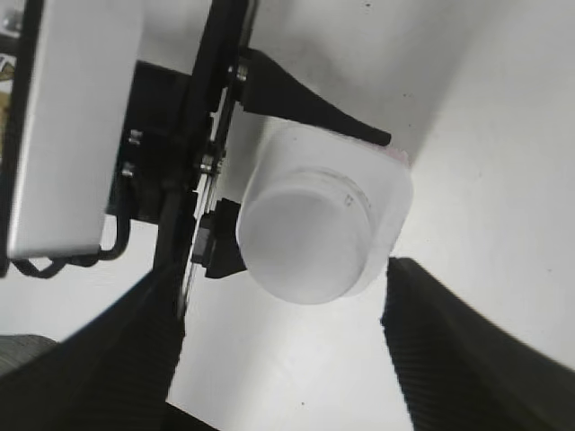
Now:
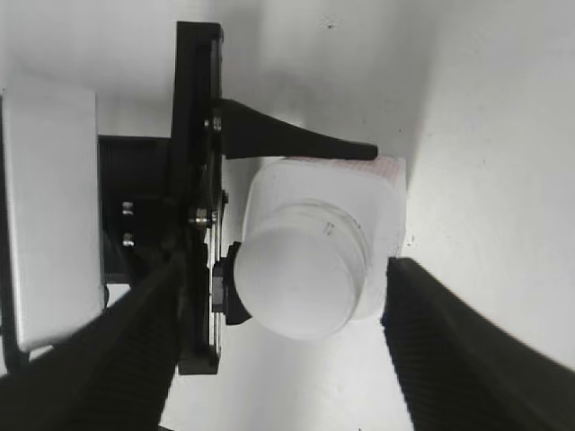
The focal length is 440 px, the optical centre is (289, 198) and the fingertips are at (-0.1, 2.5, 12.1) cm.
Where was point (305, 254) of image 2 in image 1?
[323, 221]
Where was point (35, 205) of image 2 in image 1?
[57, 108]
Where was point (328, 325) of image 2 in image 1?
[322, 295]
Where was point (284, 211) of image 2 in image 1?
[303, 174]
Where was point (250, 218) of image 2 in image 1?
[259, 176]
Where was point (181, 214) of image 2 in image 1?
[188, 156]
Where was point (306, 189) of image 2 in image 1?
[325, 159]
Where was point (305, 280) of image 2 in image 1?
[313, 247]
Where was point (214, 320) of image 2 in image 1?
[190, 270]
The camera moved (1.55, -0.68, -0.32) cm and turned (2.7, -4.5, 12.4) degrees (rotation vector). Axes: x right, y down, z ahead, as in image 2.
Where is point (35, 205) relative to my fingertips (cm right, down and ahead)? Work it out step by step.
In image 1: (57, 108)
Lens distortion: small
Corrected for the turn = (57, 108) rotated by (-2.7, 4.5, -12.4) degrees = (90, 178)
Disparity in x = 90 − 35 = 55 px
Pixels from centre = 90 − 289 = -199 px
Depth = (focal length × move right − pixels from centre × move ahead) / disparity = (440 × 1.55 − (-199) × (-0.32)) / 55 = (682 − 63.68) / 55 = 618.32 / 55 = 11.2 cm
Right of the camera = (x − centre x) × depth / focal length = (35 − 289) × 11.2 / 440 = -6.5 cm
Down from the camera = (y − centre y) × depth / focal length = (205 − 198) × 11.2 / 440 = 0.2 cm
From the fingertips = (right, down, depth) − fingertips = (-6.5, 0.2, 11.2) − (-0.1, 2.5, 12.1) = (-6.4, -2.3, -0.9) cm
Would the fingertips close on that exact spot? no
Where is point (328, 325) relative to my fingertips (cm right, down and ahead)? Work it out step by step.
In image 1: (322, 295)
Lens distortion: small
Corrected for the turn = (322, 295) rotated by (-2.7, 4.5, -12.4) degrees = (380, 305)
Disparity in x = 380 − 328 = 52 px
Pixels from centre = 380 − 289 = 91 px
Depth = (focal length × move right − pixels from centre × move ahead) / disparity = (440 × 1.55 − 91 × (-0.32)) / 52 = (682 − (-29.12)) / 52 = 711.12 / 52 = 13.7 cm
Right of the camera = (x − centre x) × depth / focal length = (328 − 289) × 13.7 / 440 = 1.2 cm
Down from the camera = (y − centre y) × depth / focal length = (325 − 198) × 13.7 / 440 = 4.0 cm
From the fingertips = (right, down, depth) − fingertips = (1.2, 4.0, 13.7) − (-0.1, 2.5, 12.1) = (1.3, 1.5, 1.6) cm
Would the fingertips close on that exact spot? no
